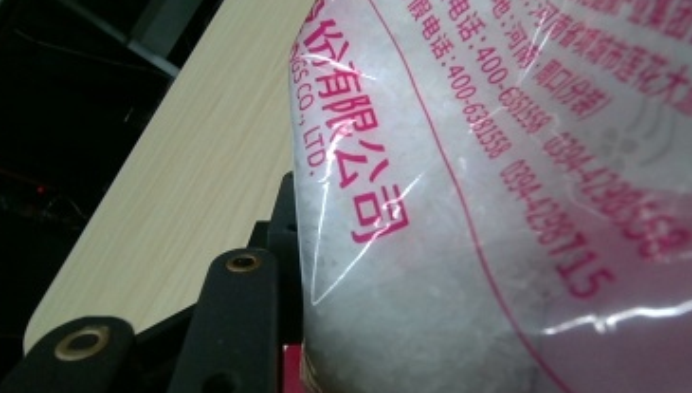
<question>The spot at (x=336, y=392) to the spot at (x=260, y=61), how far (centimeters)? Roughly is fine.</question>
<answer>33 centimeters</answer>
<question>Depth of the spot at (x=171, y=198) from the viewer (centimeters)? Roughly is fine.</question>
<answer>36 centimeters</answer>
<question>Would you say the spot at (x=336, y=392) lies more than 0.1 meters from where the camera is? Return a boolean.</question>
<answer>false</answer>
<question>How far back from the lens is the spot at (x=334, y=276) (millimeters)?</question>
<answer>77 millimeters</answer>
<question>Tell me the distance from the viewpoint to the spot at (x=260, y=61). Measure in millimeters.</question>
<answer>356 millimeters</answer>
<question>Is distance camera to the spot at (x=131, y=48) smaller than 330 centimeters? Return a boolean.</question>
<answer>true</answer>
